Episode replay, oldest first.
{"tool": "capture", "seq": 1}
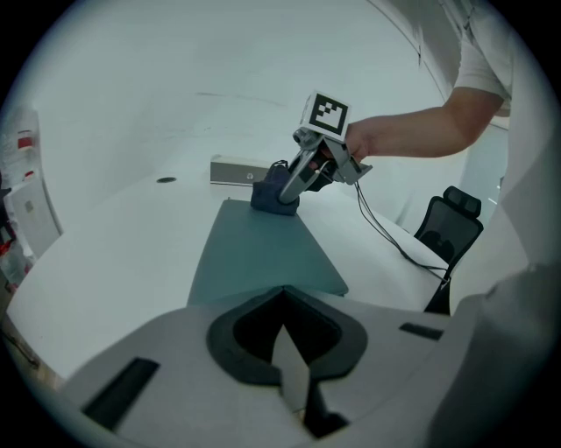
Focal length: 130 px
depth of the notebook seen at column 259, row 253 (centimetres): 15.0
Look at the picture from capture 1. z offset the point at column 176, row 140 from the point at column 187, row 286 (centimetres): 27.0
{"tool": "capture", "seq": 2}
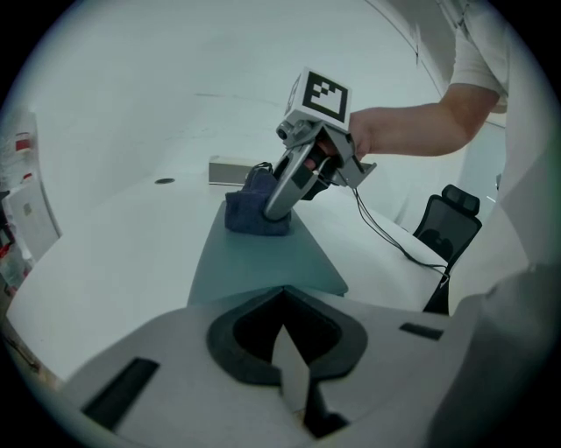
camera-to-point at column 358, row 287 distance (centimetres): 14.0
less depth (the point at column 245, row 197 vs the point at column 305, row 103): point at column 305, row 103
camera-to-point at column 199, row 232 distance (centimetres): 18.1
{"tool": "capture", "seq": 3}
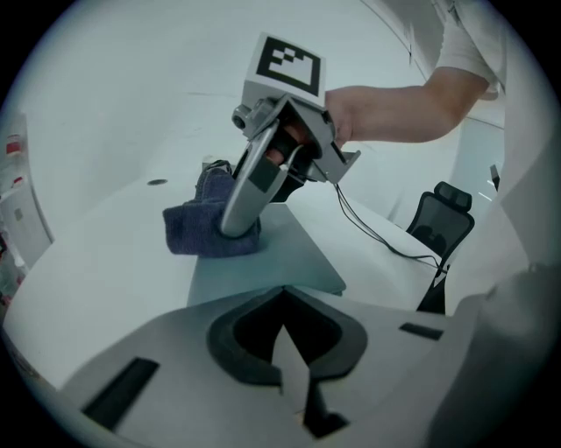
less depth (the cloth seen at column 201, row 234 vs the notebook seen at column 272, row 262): cloth
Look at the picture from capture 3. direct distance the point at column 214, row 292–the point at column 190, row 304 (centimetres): 2.6
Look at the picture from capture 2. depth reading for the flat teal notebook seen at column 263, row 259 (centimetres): 14.2
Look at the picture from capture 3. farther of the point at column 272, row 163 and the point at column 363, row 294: point at column 363, row 294
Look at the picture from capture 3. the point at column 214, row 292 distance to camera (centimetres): 10.7
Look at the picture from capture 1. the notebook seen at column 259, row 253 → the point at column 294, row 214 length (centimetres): 12.3
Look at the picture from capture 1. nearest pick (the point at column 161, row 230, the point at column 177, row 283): point at column 177, row 283
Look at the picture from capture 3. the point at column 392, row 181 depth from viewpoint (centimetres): 89.9
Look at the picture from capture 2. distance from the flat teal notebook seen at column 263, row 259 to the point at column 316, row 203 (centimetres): 29.8
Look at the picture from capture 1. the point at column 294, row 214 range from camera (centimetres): 25.1
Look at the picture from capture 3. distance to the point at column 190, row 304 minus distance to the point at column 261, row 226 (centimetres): -8.6
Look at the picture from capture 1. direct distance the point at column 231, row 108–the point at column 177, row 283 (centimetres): 56.8
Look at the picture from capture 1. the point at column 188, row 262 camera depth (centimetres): 13.1
